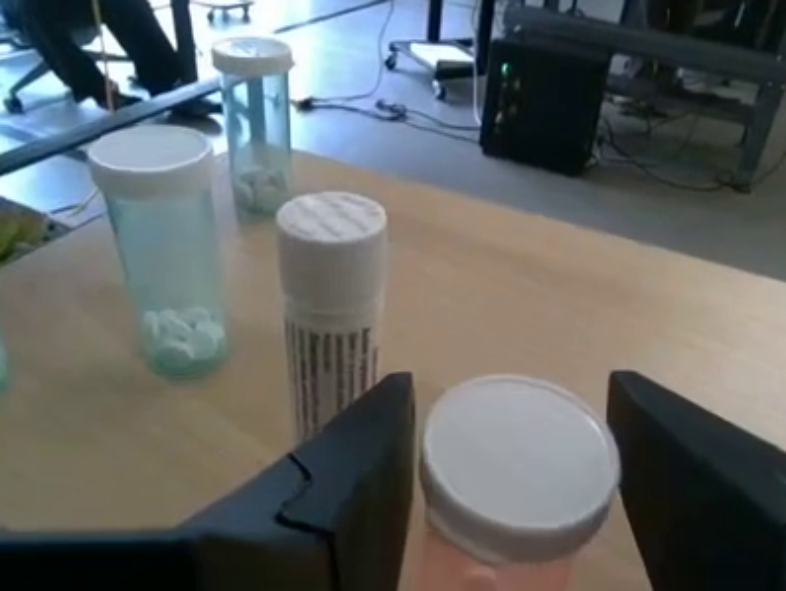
Operator: To carry the pink bottle at column 508, row 495 over to the white striped bottle at column 332, row 307, should the arm head toward the right side of the frame?
[1] yes
[2] no
Robot: [2] no
Operator: If the pink bottle at column 508, row 495 should be pushed away from the white striped bottle at column 332, row 307, do the fingers go on its left or right side in the camera image?
[1] left
[2] right
Robot: [1] left
